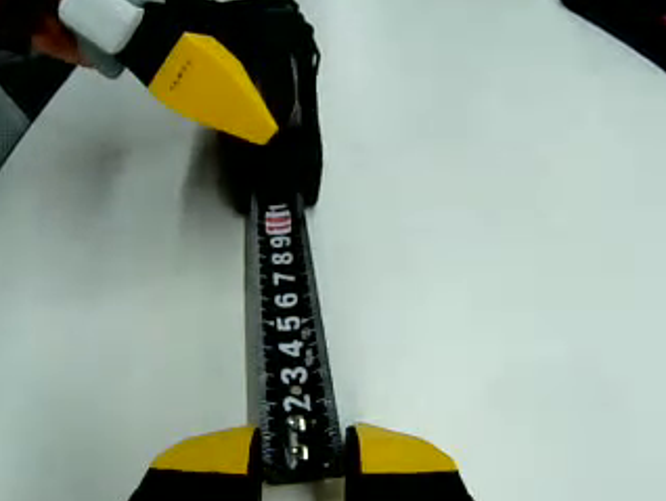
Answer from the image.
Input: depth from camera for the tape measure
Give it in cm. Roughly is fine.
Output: 12 centimeters
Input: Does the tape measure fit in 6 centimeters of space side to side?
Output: Yes
